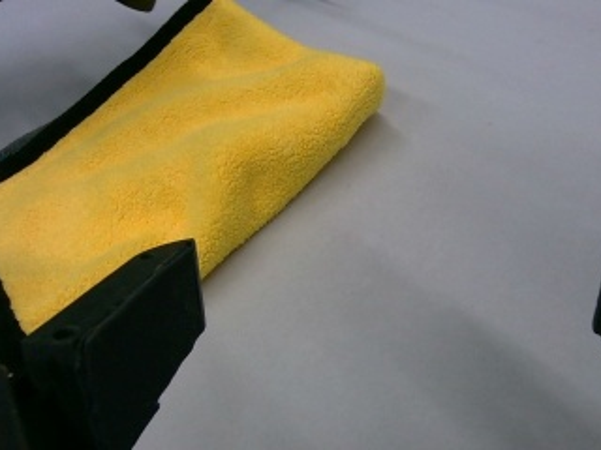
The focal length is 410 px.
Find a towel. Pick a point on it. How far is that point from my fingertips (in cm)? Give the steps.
Where the fingertips would meet: at (392, 248), depth ≈ 11.2 cm
Towel: at (184, 150), depth ≈ 18.2 cm
Forward = object depth - fingertip depth = 18.2 - 11.2 = 7.0 cm
Right of the fingertips ≈ -8.7 cm
Down from the fingertips ≈ -4.0 cm
Distance = √(forward² + right² + down²) = √(7.0² + (-8.7)² + (-4.0)²) = 11.9 cm
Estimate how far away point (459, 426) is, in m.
0.126
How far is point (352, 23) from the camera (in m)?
0.269
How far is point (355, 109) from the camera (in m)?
0.181
